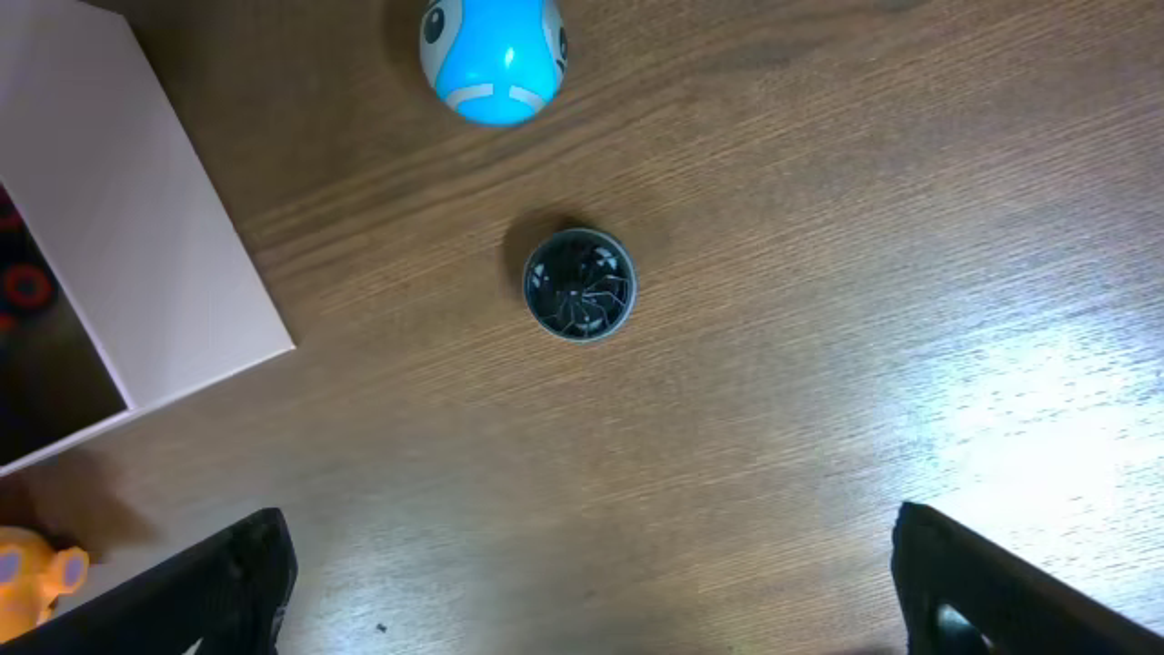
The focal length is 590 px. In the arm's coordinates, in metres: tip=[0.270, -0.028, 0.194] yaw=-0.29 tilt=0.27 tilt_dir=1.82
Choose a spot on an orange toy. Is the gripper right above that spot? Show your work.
Orange toy: pixel (42, 574)
Spot straight below the gripper: (636, 314)
Error right in the image ~ -0.361 m
Error up in the image ~ -0.171 m
Image right, in the arm's axes = (cos(yaw), sin(yaw)) = (cos(-0.29), sin(-0.29)) = (0.958, -0.286)
Image up, in the arm's axes = (-sin(yaw), cos(yaw)) = (0.286, 0.958)
Move = error right * image right + error up * image up = -0.361 * (0.958, -0.286) + (-0.171) * (0.286, 0.958) = (-0.395, -0.061) m
New position = tip + move = (0.270, -0.028) + (-0.395, -0.061) = (-0.125, -0.089) m
Length of the move = sqrt((-0.395)**2 + (-0.061)**2) = 0.400 m
Lined up (within 0.02 m)? 0.400 >= 0.02, so no
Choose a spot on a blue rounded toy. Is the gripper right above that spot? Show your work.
Blue rounded toy: pixel (491, 39)
Spot straight below the gripper: (636, 314)
Error right in the image ~ -0.053 m
Error up in the image ~ 0.115 m
Image right, in the arm's axes = (cos(yaw), sin(yaw)) = (cos(-0.29), sin(-0.29)) = (0.958, -0.286)
Image up, in the arm's axes = (-sin(yaw), cos(yaw)) = (0.286, 0.958)
Move = error right * image right + error up * image up = -0.053 * (0.958, -0.286) + 0.115 * (0.286, 0.958) = (-0.018, 0.125) m
New position = tip + move = (0.270, -0.028) + (-0.018, 0.125) = (0.252, 0.097) m
Length of the move = sqrt((-0.018)**2 + 0.125**2) = 0.126 m
Lined up (within 0.02 m)? 0.126 >= 0.02, so no
